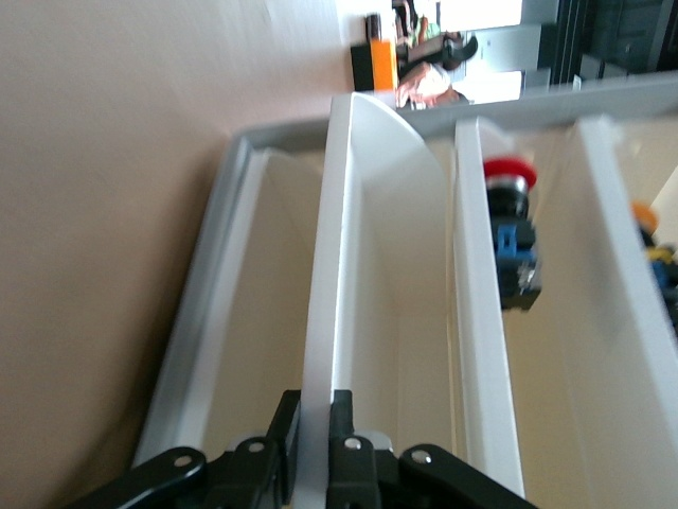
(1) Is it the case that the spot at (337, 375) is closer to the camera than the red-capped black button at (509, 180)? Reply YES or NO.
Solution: YES
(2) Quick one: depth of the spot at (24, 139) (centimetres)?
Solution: Estimated at 14 centimetres.
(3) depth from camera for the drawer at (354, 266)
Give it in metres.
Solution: I'd estimate 0.21 metres.
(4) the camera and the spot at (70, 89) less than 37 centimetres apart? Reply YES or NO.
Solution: YES
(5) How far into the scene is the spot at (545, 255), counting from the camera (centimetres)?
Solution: I'd estimate 27 centimetres.
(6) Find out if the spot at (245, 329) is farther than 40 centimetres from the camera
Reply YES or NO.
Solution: NO
